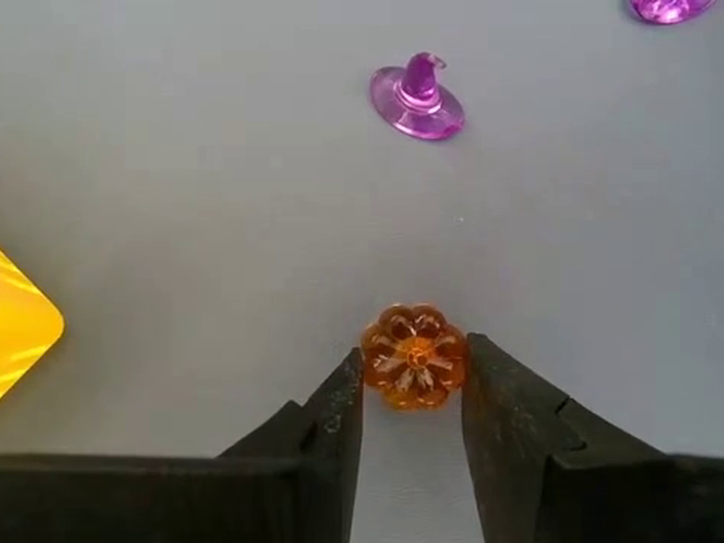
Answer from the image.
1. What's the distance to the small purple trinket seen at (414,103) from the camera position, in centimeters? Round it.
12
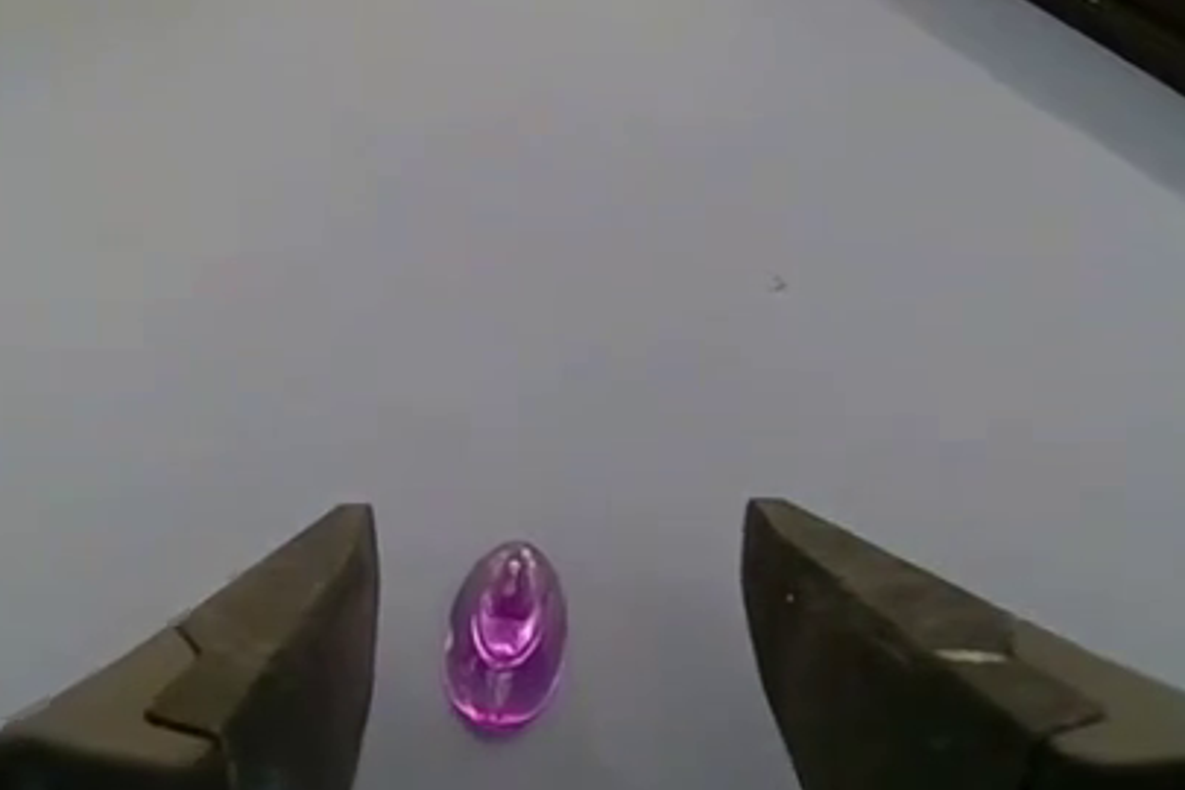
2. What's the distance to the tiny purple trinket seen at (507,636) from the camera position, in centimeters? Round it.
12
